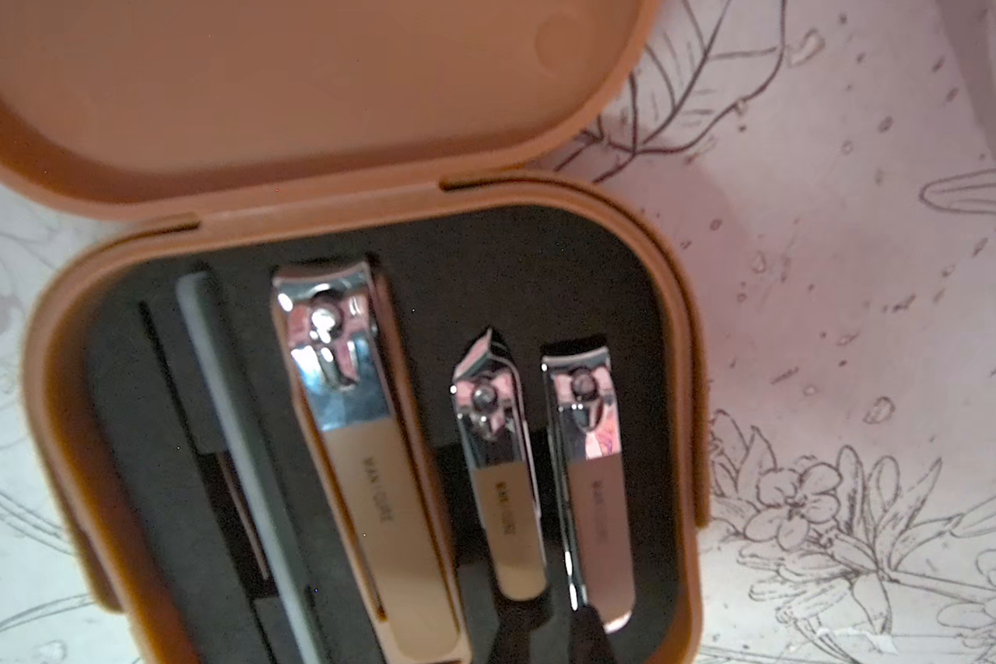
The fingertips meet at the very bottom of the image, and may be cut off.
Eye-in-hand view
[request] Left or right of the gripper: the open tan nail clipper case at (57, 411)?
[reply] left
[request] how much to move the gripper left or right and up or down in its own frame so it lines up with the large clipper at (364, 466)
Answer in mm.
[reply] left 33 mm; up 30 mm
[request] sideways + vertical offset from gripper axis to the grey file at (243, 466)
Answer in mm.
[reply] left 54 mm; up 29 mm
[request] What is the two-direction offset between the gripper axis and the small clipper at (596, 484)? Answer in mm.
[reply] right 8 mm; up 23 mm
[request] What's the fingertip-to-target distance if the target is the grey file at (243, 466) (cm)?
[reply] approximately 6.2 cm
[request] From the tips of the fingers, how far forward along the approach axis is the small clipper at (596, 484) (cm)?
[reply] approximately 1.3 cm
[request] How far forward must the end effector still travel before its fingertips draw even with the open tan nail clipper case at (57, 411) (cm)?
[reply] approximately 0.7 cm
